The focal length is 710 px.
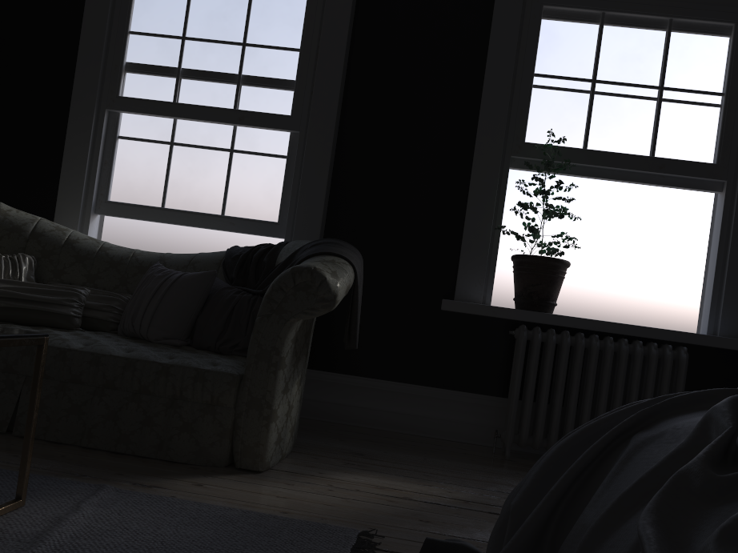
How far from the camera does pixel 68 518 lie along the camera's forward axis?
219 cm

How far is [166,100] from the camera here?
4932 mm

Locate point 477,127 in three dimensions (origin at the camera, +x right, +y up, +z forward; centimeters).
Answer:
(73, 100, 478)

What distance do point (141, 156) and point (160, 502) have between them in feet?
10.2

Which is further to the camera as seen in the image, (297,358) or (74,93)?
(74,93)

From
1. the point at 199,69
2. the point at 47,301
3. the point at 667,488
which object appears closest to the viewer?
the point at 667,488

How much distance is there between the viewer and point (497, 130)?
15.2 ft

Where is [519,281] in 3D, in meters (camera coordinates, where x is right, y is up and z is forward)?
(0.95, -0.03, 4.44)

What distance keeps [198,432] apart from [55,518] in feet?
3.19

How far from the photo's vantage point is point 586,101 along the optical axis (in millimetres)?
4631

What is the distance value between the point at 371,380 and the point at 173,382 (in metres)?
1.82

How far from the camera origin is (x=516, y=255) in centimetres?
445

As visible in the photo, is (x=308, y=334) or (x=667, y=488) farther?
(x=308, y=334)

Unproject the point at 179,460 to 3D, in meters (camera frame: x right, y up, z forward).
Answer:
(-0.83, -0.81, 3.10)

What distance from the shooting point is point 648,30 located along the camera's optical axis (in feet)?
15.1

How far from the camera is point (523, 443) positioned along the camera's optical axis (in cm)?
427

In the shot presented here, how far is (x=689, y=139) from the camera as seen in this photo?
4547 mm

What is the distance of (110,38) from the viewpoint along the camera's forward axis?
16.3 feet

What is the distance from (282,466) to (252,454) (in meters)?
0.24

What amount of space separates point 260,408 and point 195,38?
9.64 ft

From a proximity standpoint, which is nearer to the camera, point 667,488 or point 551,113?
point 667,488

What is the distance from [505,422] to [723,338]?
4.61ft

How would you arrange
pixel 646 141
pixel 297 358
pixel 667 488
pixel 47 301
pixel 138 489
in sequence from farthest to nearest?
pixel 646 141 → pixel 47 301 → pixel 297 358 → pixel 138 489 → pixel 667 488
